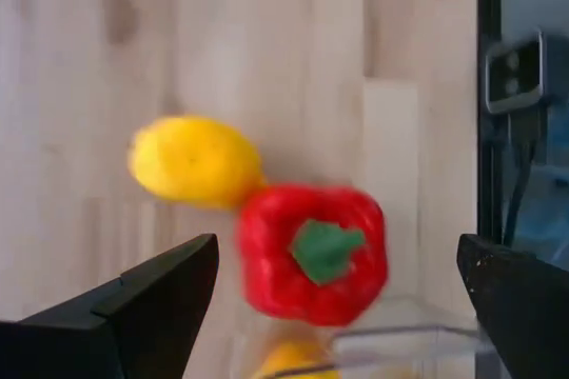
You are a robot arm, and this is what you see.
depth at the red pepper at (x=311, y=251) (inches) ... 6.0
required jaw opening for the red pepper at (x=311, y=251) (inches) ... 2.6
